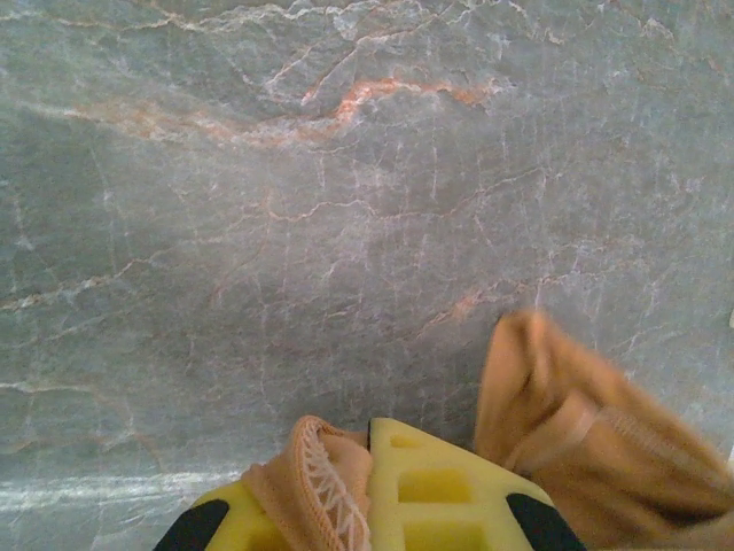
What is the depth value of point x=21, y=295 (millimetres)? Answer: 126
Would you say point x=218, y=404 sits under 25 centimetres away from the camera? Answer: yes
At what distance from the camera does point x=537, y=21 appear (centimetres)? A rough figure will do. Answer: 22
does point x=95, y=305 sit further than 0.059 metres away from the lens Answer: yes
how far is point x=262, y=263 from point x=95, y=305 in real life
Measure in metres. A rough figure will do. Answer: 0.05
